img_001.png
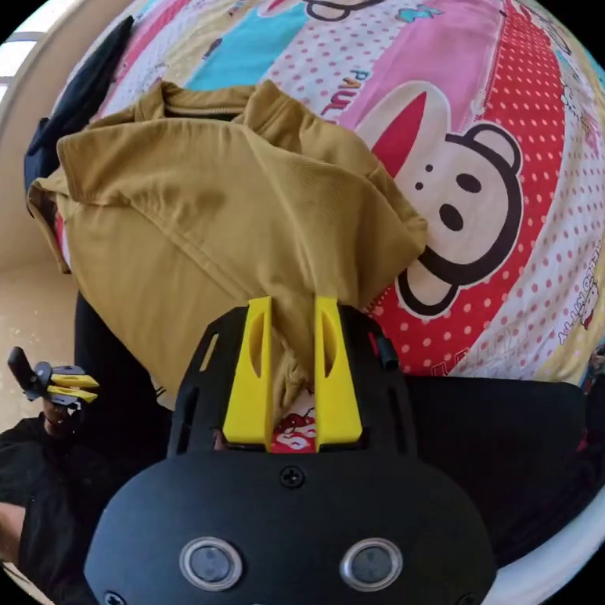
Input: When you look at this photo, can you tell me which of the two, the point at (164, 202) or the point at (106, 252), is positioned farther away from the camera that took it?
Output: The point at (106, 252)
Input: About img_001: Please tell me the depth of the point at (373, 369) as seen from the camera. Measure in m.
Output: 0.079 m
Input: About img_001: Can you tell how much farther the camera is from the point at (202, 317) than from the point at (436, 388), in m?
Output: 0.051 m
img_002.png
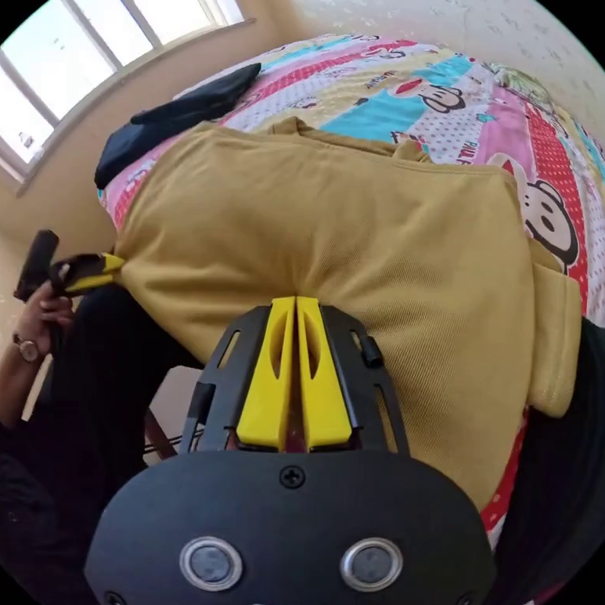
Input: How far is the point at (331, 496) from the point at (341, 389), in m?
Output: 0.038 m
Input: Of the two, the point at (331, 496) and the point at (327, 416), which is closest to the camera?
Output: The point at (331, 496)
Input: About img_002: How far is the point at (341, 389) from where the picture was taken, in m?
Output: 0.073 m
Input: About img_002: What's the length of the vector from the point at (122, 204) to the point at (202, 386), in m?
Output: 0.526 m
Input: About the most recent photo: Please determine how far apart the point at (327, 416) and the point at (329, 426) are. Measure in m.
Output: 0.004 m
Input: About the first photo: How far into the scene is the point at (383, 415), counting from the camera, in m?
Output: 0.063 m
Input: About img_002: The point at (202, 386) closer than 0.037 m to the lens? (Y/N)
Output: N
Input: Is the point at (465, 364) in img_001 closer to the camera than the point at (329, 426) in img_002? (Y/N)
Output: N
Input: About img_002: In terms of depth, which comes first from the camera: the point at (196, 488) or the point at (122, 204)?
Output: The point at (196, 488)
